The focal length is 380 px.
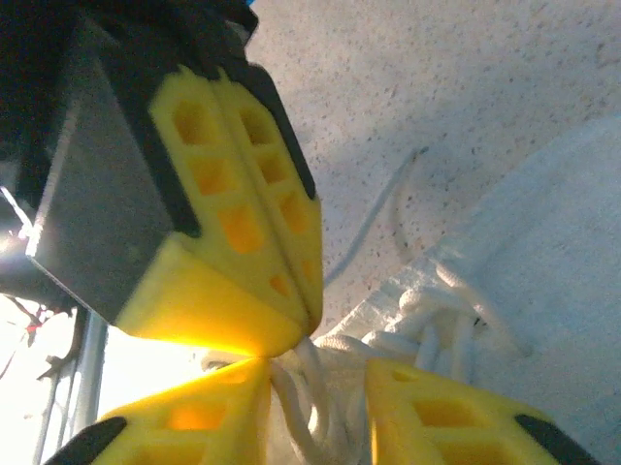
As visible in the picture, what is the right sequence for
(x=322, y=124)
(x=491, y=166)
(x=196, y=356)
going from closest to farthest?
(x=491, y=166) < (x=196, y=356) < (x=322, y=124)

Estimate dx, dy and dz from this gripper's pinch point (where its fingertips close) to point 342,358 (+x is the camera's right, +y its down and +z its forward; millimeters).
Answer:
(8, 2, 19)

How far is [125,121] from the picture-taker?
0.208 ft

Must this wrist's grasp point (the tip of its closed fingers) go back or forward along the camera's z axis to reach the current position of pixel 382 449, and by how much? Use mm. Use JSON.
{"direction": "back", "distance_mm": 19}

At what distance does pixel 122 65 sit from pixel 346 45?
27.0 centimetres

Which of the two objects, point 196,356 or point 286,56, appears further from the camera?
point 286,56

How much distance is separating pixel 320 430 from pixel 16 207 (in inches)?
3.94

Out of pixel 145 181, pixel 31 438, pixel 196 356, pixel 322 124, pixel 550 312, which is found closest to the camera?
pixel 145 181

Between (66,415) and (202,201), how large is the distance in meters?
0.342

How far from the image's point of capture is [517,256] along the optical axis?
0.405 ft

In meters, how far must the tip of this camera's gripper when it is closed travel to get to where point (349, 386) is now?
0.023

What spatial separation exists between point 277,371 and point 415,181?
0.139 meters

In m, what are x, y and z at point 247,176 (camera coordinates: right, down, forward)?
(-0.014, -0.013, 0.084)

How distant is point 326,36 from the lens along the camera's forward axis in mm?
326

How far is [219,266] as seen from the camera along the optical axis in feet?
0.230

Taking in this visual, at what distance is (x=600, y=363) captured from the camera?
0.317 ft

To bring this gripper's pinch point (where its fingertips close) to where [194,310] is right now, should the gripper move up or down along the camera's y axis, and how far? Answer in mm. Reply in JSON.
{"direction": "up", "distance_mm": 20}

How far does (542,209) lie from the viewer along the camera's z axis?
0.409 ft

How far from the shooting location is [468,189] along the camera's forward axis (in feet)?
0.584

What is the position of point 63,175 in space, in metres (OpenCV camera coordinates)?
(-0.049, -0.012, 0.075)

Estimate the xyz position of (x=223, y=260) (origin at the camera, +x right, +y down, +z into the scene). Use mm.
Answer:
(-17, 4, 71)

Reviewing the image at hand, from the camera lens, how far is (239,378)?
81mm

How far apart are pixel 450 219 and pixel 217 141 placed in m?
0.129

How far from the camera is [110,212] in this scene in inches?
2.82

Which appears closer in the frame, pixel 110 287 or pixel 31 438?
pixel 110 287

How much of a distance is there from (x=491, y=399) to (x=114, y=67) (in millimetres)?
90
